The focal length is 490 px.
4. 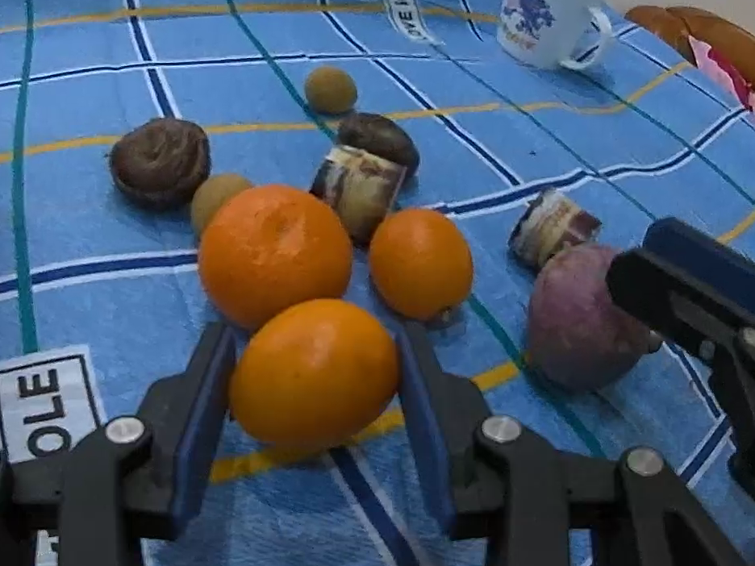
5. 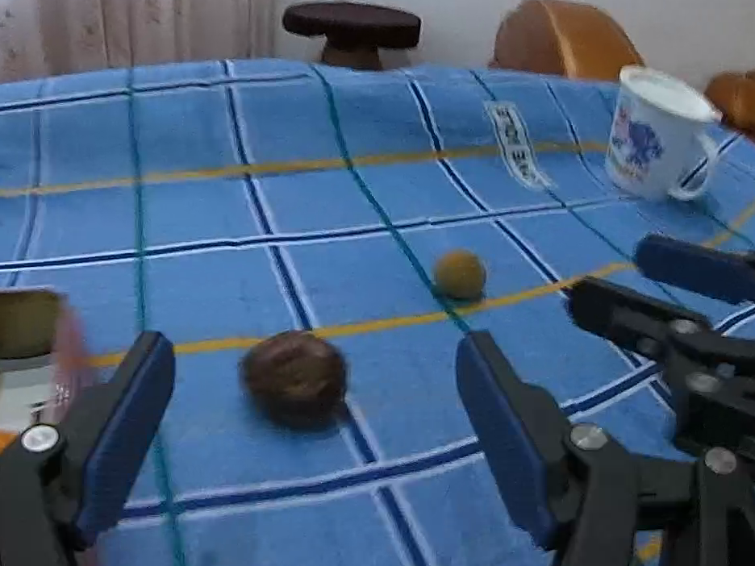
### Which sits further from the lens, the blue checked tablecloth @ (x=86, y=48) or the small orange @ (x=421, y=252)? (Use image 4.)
the blue checked tablecloth

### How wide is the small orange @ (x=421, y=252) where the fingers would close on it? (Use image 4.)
about 39 mm

